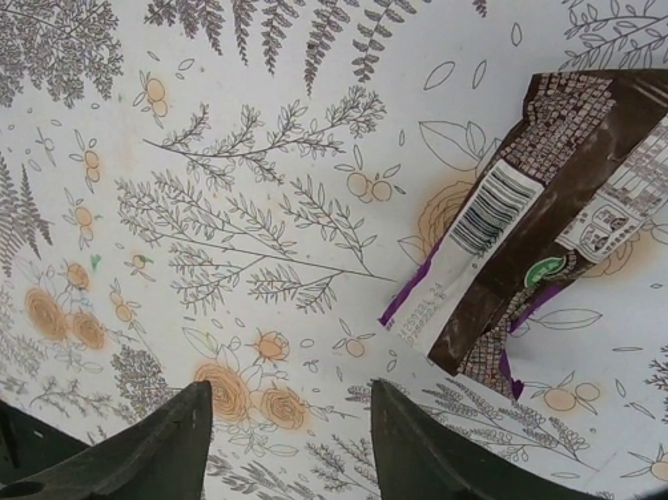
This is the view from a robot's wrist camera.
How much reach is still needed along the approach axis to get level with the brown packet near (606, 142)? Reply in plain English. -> The forward offset of the brown packet near (606, 142) from the gripper's fingertips along the tool axis is 5.3 centimeters.
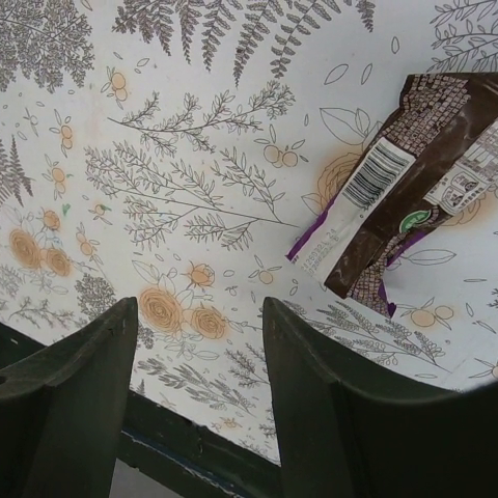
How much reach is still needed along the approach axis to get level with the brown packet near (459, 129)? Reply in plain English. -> The forward offset of the brown packet near (459, 129) from the gripper's fingertips along the tool axis is 5.5 centimeters.
